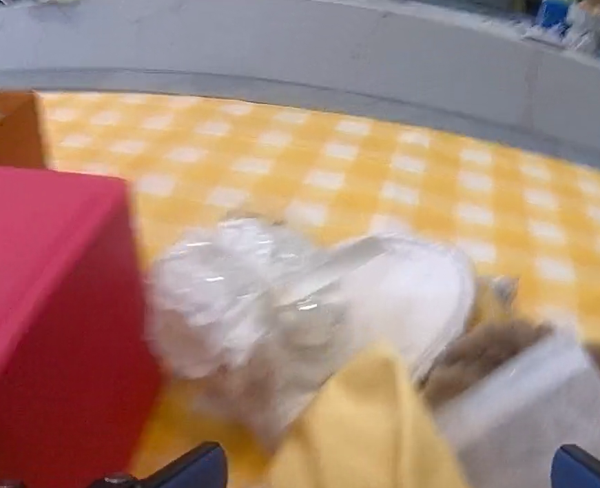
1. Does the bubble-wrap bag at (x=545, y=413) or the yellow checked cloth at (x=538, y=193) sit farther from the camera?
Of the bubble-wrap bag at (x=545, y=413) and the yellow checked cloth at (x=538, y=193), the one farther from the camera is the yellow checked cloth.
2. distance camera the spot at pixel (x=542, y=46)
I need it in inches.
Looking through the camera, the spot at pixel (x=542, y=46) is about 54.5 in away.
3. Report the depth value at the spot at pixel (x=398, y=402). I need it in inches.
The depth at the spot at pixel (x=398, y=402) is 6.2 in.
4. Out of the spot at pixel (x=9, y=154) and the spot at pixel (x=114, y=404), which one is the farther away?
Of the pair the spot at pixel (x=9, y=154) and the spot at pixel (x=114, y=404), the one farther out is the spot at pixel (x=9, y=154).
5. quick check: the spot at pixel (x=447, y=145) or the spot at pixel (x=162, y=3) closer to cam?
Comparing how far the spot at pixel (x=447, y=145) and the spot at pixel (x=162, y=3) are from the camera, the nearer is the spot at pixel (x=447, y=145).
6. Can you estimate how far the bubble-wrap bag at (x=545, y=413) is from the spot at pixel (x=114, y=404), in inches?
The estimated distance from the bubble-wrap bag at (x=545, y=413) to the spot at pixel (x=114, y=404) is 6.7 in.
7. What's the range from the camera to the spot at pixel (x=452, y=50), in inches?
By my estimate, the spot at pixel (x=452, y=50) is 57.9 in from the camera.
